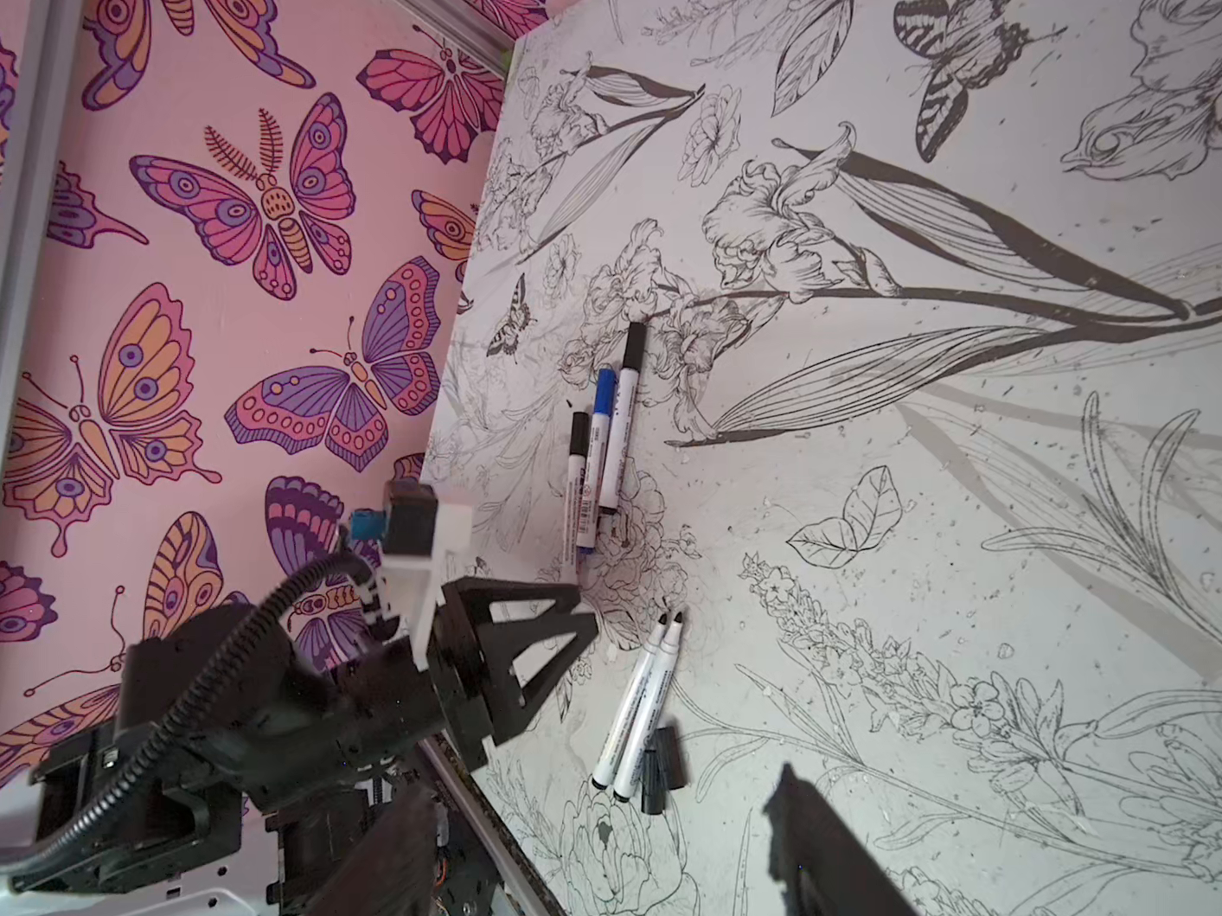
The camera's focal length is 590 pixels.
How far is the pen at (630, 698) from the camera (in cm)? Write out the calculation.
Real size ≈ 12.4 cm
Edges: (598, 788), (662, 614)
Size in the image = √((662 − 598)² + (788 − 614)²) = 185 px
Distance from the camera = focal length × real size / size in the image = 590 × 12.4 / 185 = 39.5 cm
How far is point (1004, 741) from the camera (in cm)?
24.5
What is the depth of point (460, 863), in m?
0.521
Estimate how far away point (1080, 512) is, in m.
0.237
